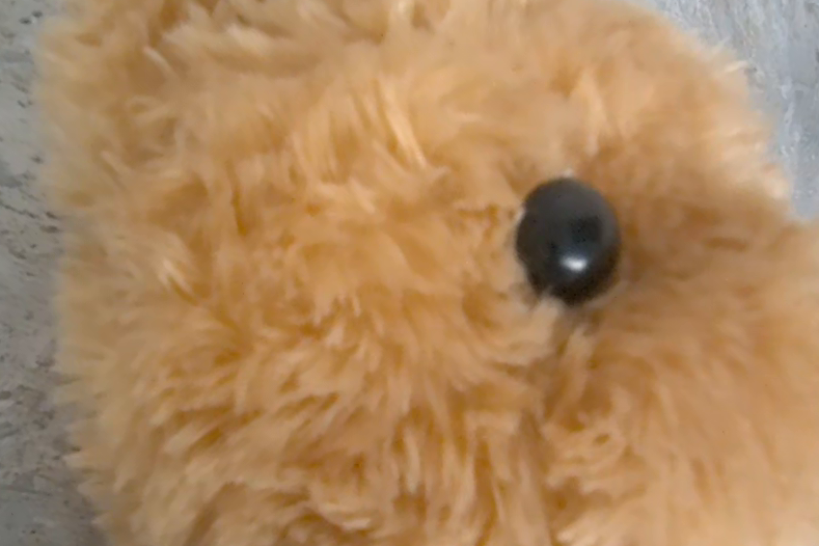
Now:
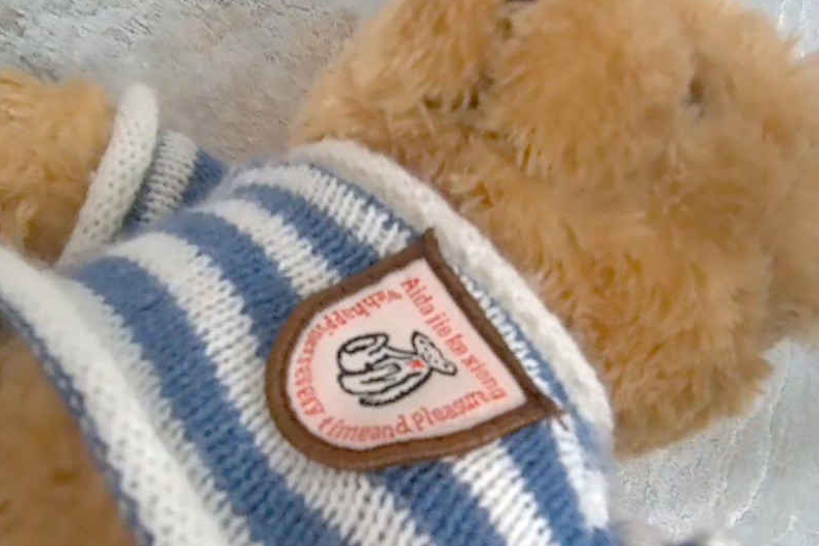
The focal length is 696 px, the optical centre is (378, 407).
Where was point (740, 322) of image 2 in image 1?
moved
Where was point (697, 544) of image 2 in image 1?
moved
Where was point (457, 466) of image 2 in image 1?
moved
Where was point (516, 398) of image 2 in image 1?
moved
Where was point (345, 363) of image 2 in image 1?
moved
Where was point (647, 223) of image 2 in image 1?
moved
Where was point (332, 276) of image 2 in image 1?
moved
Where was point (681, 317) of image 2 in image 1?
moved
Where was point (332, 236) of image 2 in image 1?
moved
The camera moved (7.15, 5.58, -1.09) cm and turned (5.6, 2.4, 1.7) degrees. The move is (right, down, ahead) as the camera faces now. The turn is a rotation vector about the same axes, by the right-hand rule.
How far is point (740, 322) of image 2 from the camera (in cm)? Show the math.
In image 1: it moved, so can't triangulate
Depth by eye: about 13.0 cm
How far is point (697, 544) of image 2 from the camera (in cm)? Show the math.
In image 1: it moved, so can't triangulate
Depth by eye: about 10.4 cm
